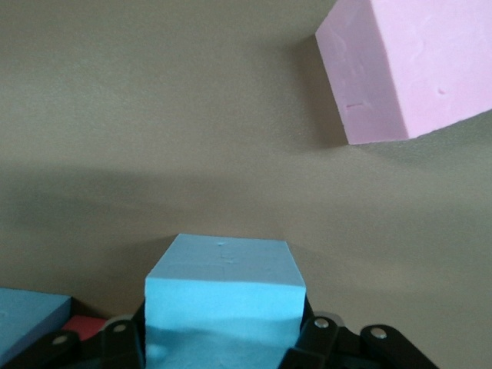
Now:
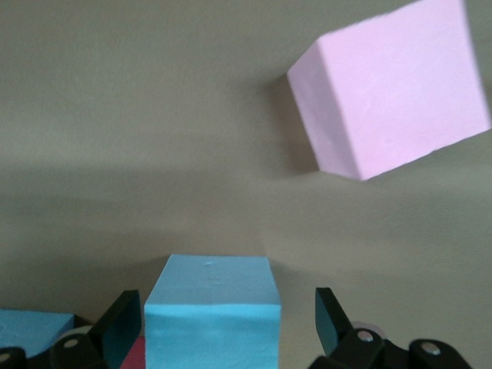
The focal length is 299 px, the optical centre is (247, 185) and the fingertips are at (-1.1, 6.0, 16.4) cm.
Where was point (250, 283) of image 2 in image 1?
[268, 263]
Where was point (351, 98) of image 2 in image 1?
[398, 40]
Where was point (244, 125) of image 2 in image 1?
[266, 91]
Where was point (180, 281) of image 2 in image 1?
[188, 258]
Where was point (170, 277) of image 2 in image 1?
[177, 254]
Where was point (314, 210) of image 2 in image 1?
[341, 189]
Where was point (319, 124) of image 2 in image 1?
[352, 86]
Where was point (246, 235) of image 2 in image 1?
[263, 215]
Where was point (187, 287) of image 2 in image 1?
[197, 264]
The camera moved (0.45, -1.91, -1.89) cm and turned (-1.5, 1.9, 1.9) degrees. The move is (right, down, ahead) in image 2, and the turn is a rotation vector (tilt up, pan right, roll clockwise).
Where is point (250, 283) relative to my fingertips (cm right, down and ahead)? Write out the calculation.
In image 1: (268, 263)
Lens distortion: small
Corrected for the turn = (268, 263) rotated by (1.5, -1.9, -1.9) degrees = (260, 254)
Shift in y = 254 - 283 = -29 px
Pixels from centre = 254 - 185 = 69 px
Depth = (focal length * move down - pixels from centre * move ahead) / shift = (299 * (-1.91) - 69 * (-1.89)) / (-29) = (-571.09 - (-130.41)) / (-29) = -440.68 / (-29) = 15.2 cm
Right of the camera = (x - centre x) * depth / focal length = (250 - 247) * 15.2 / 299 = 0.2 cm
Down from the camera = (y - centre y) * depth / focal length = (283 - 185) * 15.2 / 299 = 5.0 cm
From the fingertips = (right, down, depth) - fingertips = (0.2, 5.0, 15.2) - (-1.1, 6.0, 16.4) = (1.3, -1.0, -1.2) cm
Would the fingertips close on that exact spot? maybe
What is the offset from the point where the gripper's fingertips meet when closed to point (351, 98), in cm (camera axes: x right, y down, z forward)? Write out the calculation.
In image 1: (398, 40)
Lens distortion: small
Corrected for the turn = (398, 40) rotated by (1.5, -1.9, -1.9) degrees = (383, 28)
Shift in y = 28 - 98 = -70 px
Pixels from centre = 28 - 185 = -157 px
Depth = (focal length * move down - pixels from centre * move ahead) / shift = (299 * (-1.91) - (-157) * (-1.89)) / (-70) = (-571.09 - 296.73) / (-70) = -867.82 / (-70) = 12.4 cm
Right of the camera = (x - centre x) * depth / focal length = (351 - 247) * 12.4 / 299 = 4.3 cm
Down from the camera = (y - centre y) * depth / focal length = (98 - 185) * 12.4 / 299 = -3.6 cm
From the fingertips = (right, down, depth) - fingertips = (4.3, -3.6, 12.4) - (-1.1, 6.0, 16.4) = (5.4, -9.6, -4.0) cm
Would the fingertips close on that exact spot? no
